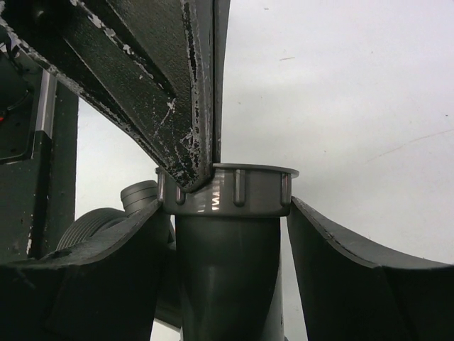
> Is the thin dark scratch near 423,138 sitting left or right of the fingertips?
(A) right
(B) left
(A)
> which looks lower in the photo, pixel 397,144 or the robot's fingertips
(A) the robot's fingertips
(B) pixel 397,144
(A)
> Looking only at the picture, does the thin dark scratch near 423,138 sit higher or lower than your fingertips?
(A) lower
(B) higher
(B)
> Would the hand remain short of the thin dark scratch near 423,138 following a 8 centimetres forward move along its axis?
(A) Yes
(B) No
(A)
